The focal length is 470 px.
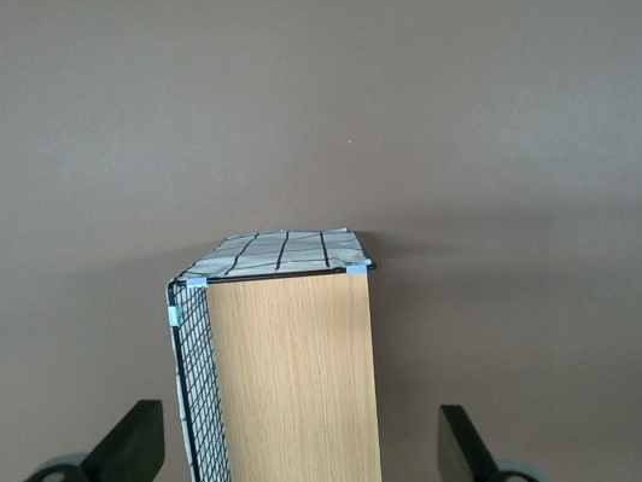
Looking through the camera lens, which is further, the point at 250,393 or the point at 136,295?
the point at 136,295

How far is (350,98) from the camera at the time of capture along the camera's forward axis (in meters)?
0.536

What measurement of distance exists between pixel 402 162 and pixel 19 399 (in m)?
0.545

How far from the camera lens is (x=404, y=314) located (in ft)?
1.860

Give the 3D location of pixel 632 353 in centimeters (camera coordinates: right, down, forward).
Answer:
(39.4, 14.2, 57.5)

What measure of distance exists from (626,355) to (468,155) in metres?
0.326

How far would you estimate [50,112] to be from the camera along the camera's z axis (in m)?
0.537

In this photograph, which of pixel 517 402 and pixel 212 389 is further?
pixel 517 402

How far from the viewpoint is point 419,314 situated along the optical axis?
0.566 m

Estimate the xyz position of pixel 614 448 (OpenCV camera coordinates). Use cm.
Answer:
(38.4, 27.1, 59.2)

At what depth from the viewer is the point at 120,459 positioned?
117 mm

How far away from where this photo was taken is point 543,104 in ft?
1.761

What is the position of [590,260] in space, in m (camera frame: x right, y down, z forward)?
(0.328, 0.023, 0.558)

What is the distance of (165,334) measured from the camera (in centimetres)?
56.7

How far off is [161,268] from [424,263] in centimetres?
31.3

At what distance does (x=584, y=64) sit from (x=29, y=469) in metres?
0.834

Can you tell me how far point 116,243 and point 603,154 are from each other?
0.583 meters

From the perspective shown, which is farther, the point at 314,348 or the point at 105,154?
the point at 105,154

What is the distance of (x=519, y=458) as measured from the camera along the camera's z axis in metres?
0.598

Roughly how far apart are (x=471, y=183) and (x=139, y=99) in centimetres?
39.2

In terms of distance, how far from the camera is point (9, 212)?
549 mm
